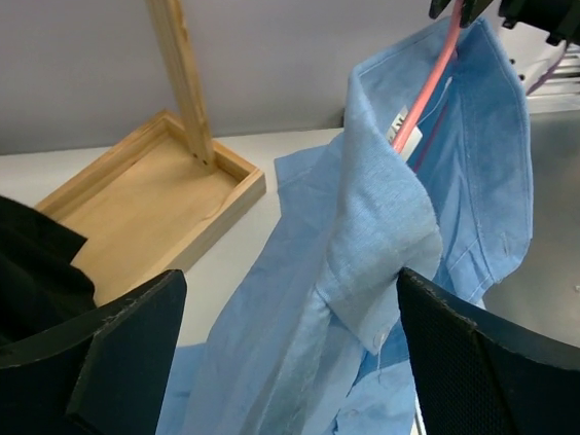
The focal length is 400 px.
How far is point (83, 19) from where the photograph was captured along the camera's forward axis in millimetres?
584

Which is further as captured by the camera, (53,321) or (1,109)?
(1,109)

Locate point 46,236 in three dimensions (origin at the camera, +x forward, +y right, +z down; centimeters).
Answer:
(59.2, -36.5, 2.8)

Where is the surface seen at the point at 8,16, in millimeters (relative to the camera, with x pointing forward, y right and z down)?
(571, -404, -288)

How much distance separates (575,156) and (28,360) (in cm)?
84.9

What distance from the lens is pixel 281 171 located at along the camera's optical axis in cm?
69.3

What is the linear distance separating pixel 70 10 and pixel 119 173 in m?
0.249

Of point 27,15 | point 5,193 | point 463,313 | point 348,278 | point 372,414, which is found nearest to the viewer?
point 463,313

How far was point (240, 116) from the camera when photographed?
769 millimetres

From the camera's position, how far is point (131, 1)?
0.572 meters

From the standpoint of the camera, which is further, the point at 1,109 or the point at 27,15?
the point at 1,109

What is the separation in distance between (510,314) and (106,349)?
0.588 metres

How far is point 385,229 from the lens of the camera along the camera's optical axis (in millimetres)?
131

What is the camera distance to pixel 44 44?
0.610 metres

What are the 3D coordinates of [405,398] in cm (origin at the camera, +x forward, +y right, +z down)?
(46.9, 13.7, 21.4)

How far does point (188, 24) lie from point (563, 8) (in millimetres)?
479

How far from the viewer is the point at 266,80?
0.711 metres

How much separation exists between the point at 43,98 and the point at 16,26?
13.2 cm

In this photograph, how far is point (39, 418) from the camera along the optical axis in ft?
0.213

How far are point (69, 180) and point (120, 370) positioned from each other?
2.053 ft

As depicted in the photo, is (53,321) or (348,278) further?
(53,321)

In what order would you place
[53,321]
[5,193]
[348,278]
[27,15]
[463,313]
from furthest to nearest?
[5,193], [27,15], [53,321], [348,278], [463,313]

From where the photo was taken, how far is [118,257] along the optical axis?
0.604 m
